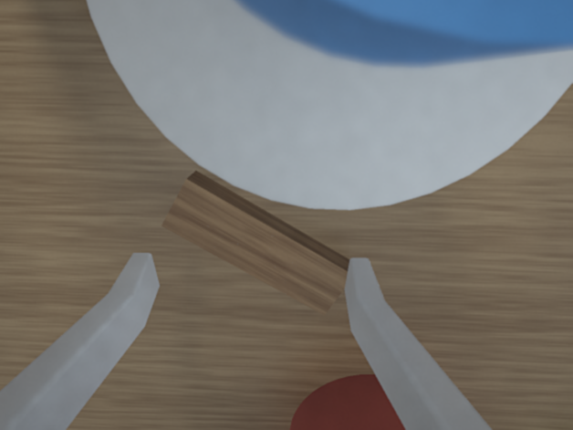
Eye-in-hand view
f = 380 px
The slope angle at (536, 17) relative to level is 0°.
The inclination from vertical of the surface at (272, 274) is 90°.
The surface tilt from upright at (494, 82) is 36°.
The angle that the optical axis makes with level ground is 71°.
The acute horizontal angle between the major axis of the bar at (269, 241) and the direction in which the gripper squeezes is 30°.
